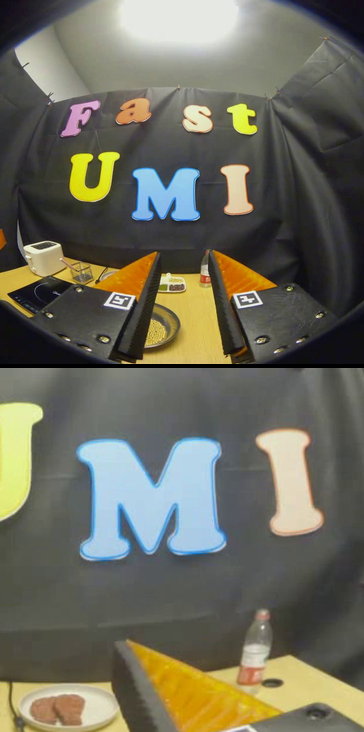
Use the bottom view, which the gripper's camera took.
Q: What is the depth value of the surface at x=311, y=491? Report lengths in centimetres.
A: It's about 111.8 centimetres away.
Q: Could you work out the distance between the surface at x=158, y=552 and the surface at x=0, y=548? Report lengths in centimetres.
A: My estimate is 39.3 centimetres.
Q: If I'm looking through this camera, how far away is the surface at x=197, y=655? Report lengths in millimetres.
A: The depth is 1004 millimetres.
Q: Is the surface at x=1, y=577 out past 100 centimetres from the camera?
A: no
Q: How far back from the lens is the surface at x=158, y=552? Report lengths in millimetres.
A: The depth is 960 millimetres.
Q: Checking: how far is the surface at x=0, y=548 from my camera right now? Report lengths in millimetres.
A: Depth: 821 millimetres.
